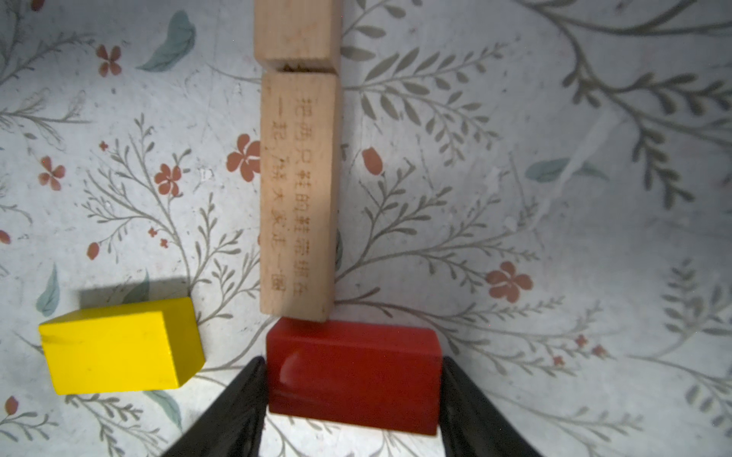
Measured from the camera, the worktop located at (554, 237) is 8.8 centimetres away.
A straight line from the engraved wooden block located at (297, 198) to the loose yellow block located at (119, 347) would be 9.2 centimetres long.
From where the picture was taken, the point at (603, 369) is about 9.0 centimetres away.
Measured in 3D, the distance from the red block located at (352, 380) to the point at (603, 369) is 8.9 centimetres.
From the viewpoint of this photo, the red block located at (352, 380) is 8.5 centimetres away.
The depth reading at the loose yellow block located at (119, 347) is 10.0 centimetres.
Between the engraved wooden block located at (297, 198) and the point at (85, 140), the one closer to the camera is the engraved wooden block located at (297, 198).
